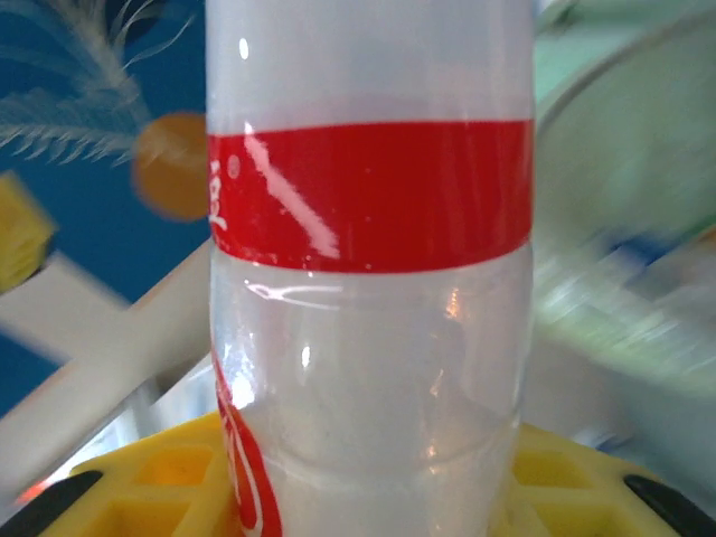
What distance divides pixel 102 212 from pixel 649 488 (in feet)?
2.31

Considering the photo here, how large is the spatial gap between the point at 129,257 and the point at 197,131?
219 mm

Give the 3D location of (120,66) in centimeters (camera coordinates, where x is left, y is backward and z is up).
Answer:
(30.7, -56.8, 26.4)

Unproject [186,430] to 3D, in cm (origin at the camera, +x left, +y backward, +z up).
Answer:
(3.0, -7.7, -2.8)

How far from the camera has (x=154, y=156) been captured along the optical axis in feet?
2.08

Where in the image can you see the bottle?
(369, 281)

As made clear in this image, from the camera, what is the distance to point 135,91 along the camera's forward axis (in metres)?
0.59

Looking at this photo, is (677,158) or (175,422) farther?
(175,422)

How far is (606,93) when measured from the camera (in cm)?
30.4

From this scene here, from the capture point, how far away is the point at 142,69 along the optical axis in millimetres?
583

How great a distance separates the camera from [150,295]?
0.71 meters

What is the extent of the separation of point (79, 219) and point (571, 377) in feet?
2.16

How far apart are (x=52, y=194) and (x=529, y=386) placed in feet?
2.12

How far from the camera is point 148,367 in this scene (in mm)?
766

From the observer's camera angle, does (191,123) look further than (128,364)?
No

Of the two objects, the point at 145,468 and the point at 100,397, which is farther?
the point at 100,397

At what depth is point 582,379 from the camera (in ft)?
1.46

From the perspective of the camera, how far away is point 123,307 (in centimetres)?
69.6
